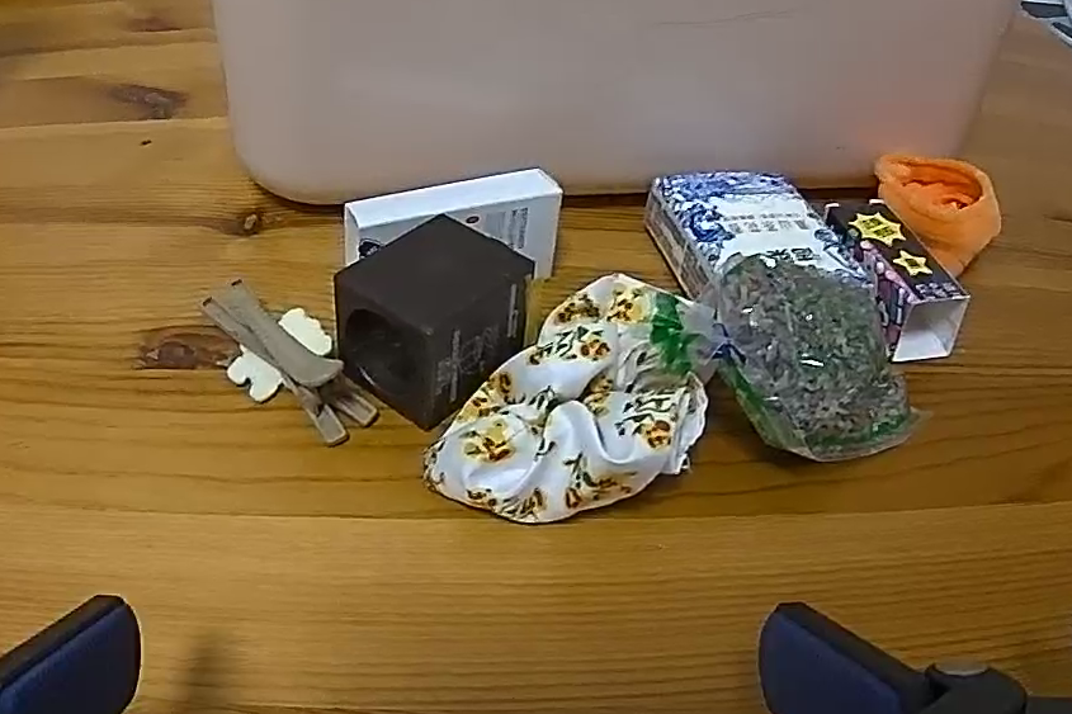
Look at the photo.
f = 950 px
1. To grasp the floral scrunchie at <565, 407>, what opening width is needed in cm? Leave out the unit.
5.9
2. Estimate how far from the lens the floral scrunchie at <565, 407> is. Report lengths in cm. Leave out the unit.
20.6
